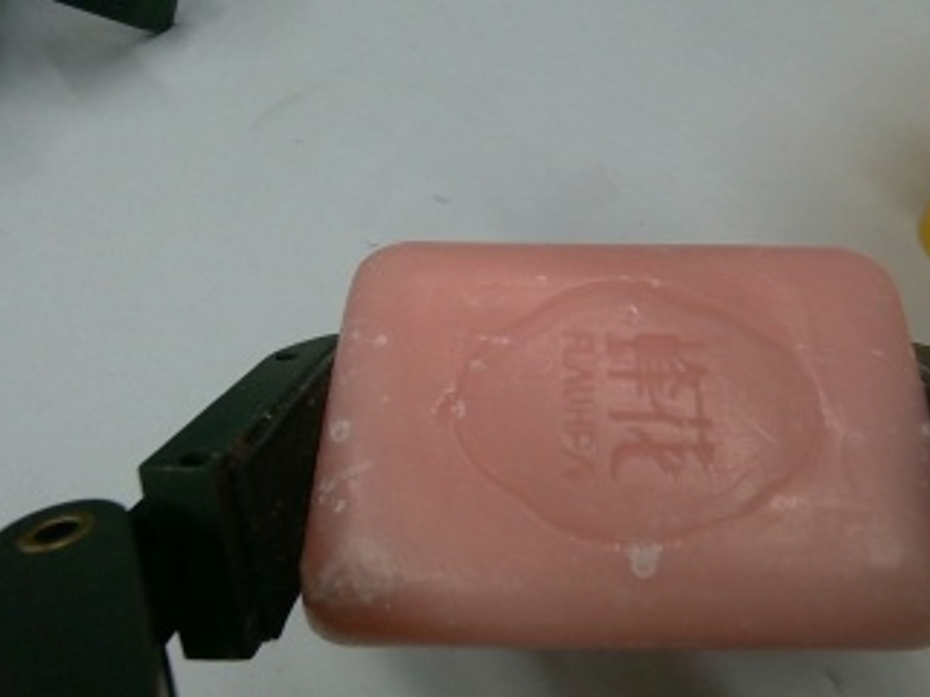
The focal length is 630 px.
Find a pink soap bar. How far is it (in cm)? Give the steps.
Pixel: (629, 457)
Edge pixels: (635, 248), (635, 646)
Span in the image = 646 - 248 = 398 px
Actual span: about 4.8 cm
Distance = focal length * actual span / span in the image = 630 * 4.8 / 398 = 7.6 cm
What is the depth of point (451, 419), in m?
0.074
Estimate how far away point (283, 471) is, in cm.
7.2
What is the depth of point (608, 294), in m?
0.080
